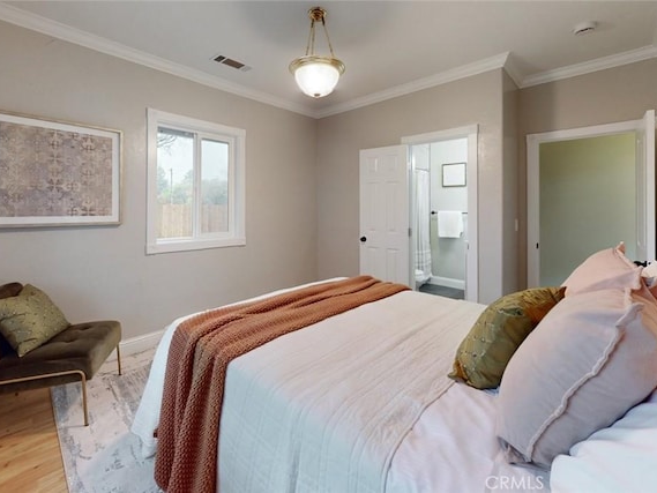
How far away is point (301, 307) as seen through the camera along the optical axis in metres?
1.88

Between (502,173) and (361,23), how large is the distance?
71.7 inches

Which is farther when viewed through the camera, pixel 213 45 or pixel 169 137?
pixel 169 137

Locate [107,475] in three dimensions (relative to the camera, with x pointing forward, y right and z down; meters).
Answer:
(1.62, -1.08, 1.12)

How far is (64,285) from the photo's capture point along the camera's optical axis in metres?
2.61

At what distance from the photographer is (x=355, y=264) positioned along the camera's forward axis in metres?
4.39

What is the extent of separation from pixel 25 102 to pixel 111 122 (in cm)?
55

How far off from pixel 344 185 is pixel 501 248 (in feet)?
6.72

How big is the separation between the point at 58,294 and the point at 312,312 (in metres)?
2.17

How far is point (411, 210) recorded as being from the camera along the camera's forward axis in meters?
3.90

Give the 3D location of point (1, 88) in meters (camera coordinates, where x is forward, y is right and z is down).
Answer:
(2.30, -2.29, -1.11)

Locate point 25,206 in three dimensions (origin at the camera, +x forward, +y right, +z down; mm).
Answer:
(2383, -2193, -292)

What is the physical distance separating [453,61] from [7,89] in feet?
11.8

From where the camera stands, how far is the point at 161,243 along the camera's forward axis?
3.24m

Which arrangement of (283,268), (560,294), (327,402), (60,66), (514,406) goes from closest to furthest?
1. (514,406)
2. (327,402)
3. (560,294)
4. (60,66)
5. (283,268)

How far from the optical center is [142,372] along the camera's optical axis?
105 inches

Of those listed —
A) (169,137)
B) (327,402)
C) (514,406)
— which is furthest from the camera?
(169,137)

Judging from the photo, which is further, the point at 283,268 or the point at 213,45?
the point at 283,268

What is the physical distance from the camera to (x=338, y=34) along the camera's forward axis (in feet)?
8.78

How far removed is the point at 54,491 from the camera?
1.53 metres

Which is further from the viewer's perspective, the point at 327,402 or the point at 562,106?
the point at 562,106

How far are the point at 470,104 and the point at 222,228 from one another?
289 cm

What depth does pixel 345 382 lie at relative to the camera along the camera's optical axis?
112 cm
